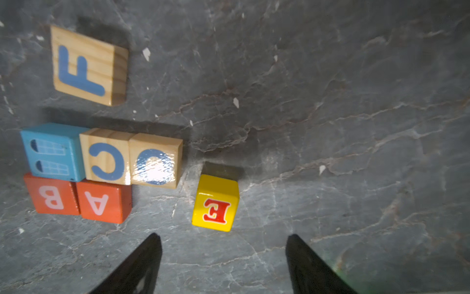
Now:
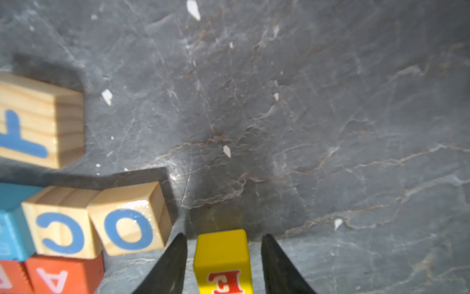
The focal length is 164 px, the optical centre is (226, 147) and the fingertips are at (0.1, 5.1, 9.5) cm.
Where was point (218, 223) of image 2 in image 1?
[226, 166]
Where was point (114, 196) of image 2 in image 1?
[148, 134]
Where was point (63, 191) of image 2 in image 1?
[107, 131]
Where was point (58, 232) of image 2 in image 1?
[105, 160]
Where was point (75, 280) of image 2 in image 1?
[113, 204]
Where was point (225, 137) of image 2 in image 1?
[235, 91]
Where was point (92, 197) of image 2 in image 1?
[131, 135]
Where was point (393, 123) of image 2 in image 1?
[366, 83]
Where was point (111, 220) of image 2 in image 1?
[144, 155]
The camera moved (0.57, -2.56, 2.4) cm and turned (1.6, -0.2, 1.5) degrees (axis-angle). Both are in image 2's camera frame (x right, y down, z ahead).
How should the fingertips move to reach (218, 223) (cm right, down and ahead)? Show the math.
Match in image 1: (226, 166)
Lens distortion: small
Corrected for the turn = (226, 166) rotated by (-1.6, 0.2, -1.5) degrees = (227, 171)
Shift in y = 171 - 223 = -52 px
Pixels from centre = 171 - 147 = 24 px
Depth = (focal length * move down - pixels from centre * move ahead) / shift = (164 * (-2.56) - 24 * 2.4) / (-52) = (-419.84 - 57.6) / (-52) = -477.44 / (-52) = 9.2 cm
Right of the camera ≈ -0.4 cm
Down from the camera ≈ 4.0 cm
From the fingertips = (right, down, depth) - fingertips = (-0.4, 4.0, 9.2) - (0.1, 5.1, 9.5) = (-0.5, -1.1, -0.3) cm
Between the fingers? maybe
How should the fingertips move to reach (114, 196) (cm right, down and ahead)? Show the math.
Match in image 1: (148, 134)
Lens distortion: small, but non-square pixels can throw off triangulation
Estimated depth ≈ 7.9 cm
Right of the camera ≈ -5.4 cm
Down from the camera ≈ 2.2 cm
From the fingertips = (right, down, depth) - fingertips = (-5.4, 2.2, 7.9) - (0.1, 5.1, 9.5) = (-5.5, -2.9, -1.6) cm
Between the fingers? no
